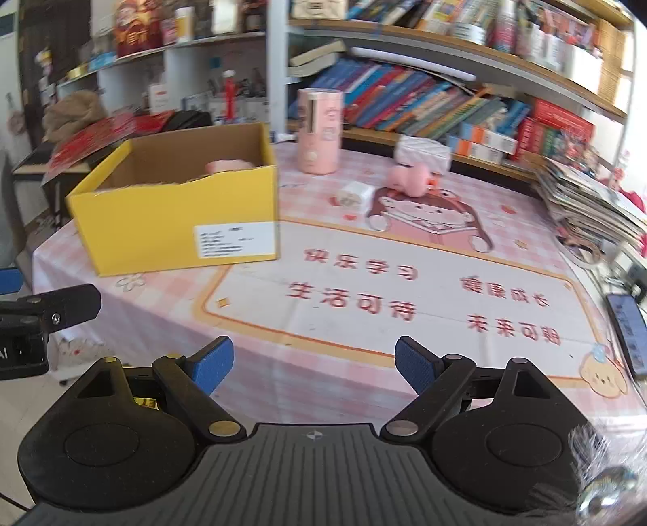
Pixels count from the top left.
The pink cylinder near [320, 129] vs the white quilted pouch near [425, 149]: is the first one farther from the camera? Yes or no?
no
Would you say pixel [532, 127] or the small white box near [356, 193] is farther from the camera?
pixel [532, 127]
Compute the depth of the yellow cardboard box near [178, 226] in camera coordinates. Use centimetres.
around 30.2cm
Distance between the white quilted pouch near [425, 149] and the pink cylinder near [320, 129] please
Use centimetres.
around 24.6cm
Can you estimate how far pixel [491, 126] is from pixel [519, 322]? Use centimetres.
around 58.7cm
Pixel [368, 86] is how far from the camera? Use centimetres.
around 66.9cm
